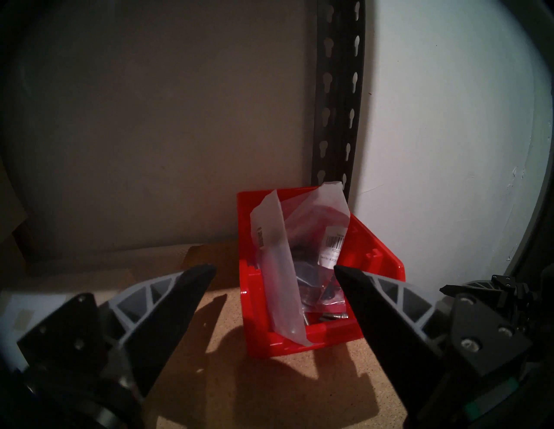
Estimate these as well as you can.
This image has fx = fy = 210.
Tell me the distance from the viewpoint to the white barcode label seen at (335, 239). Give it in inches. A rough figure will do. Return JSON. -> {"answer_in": 6}
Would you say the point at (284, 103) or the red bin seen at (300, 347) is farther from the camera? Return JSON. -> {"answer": "point at (284, 103)"}
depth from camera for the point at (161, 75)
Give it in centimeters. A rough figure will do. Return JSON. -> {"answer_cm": 20}
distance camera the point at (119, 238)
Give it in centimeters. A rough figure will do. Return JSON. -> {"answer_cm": 27}
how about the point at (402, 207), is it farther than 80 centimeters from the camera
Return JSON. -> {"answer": false}
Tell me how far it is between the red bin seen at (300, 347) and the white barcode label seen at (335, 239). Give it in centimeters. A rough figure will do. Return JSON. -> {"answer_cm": 8}
